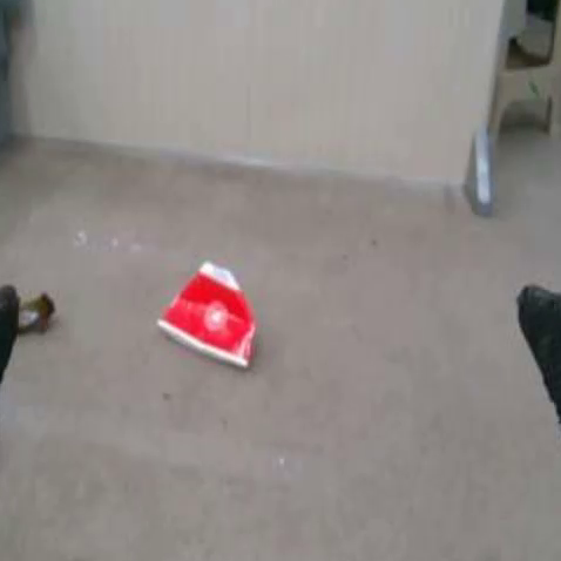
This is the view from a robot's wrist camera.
Check whether the width of the red-and-white packet is under 23 cm.
yes

